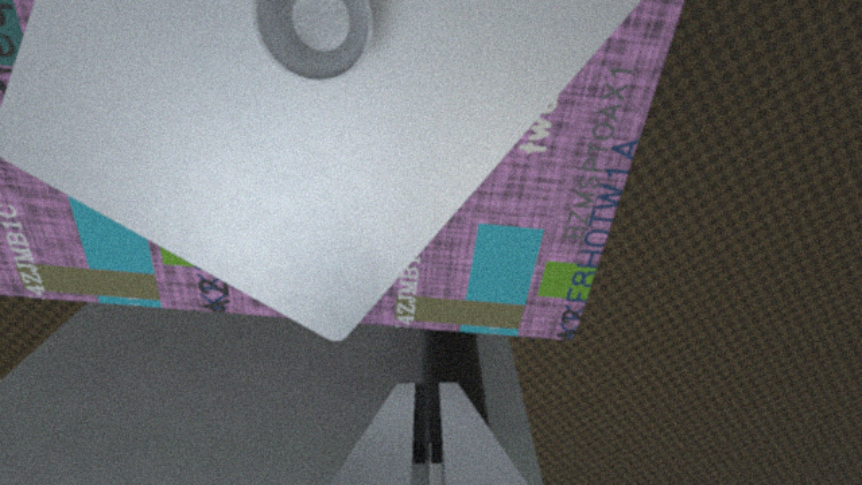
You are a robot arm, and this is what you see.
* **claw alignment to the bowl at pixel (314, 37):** left by 84 mm, up by 65 mm
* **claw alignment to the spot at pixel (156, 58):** left by 212 mm, up by 50 mm
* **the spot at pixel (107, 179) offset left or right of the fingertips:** left by 285 mm
